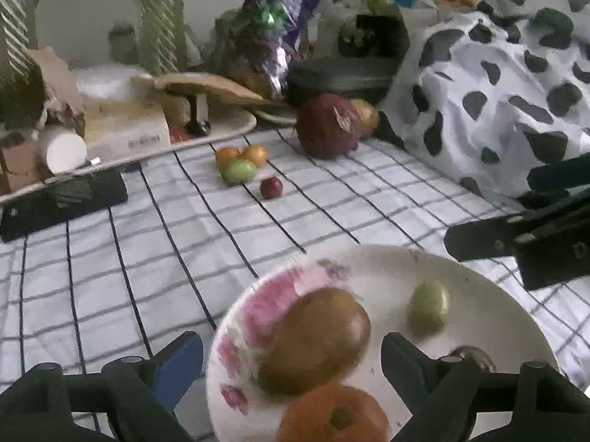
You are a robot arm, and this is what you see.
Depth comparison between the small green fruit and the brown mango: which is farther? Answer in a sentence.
Seen from the camera, of the small green fruit and the brown mango the further one is the small green fruit.
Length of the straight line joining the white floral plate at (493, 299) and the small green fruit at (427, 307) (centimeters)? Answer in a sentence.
The estimated distance from the small green fruit to the white floral plate is 5.1 cm.
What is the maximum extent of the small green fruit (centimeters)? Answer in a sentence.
At its longest, the small green fruit measures roughly 3.7 cm.
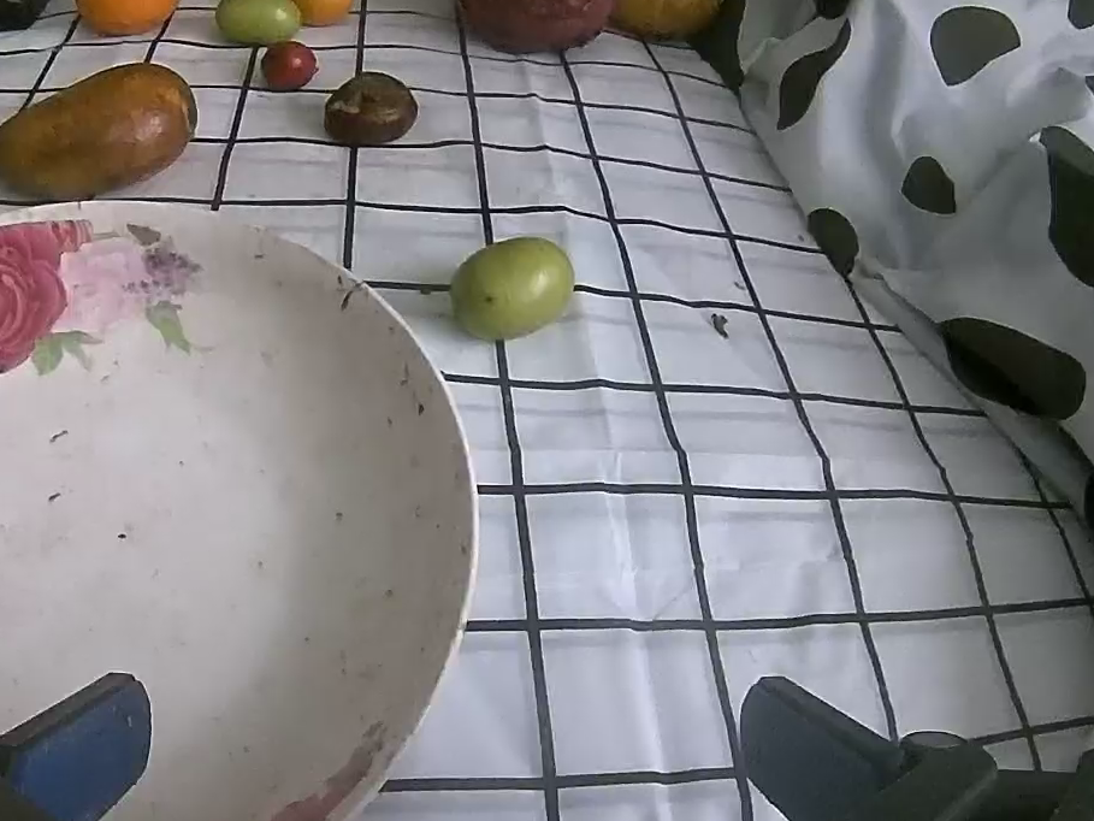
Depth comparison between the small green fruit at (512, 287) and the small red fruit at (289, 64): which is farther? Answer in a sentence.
Seen from the camera, of the small green fruit at (512, 287) and the small red fruit at (289, 64) the further one is the small red fruit.
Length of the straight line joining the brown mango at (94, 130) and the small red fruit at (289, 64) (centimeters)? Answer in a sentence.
The estimated distance from the small red fruit at (289, 64) to the brown mango is 9.8 cm.
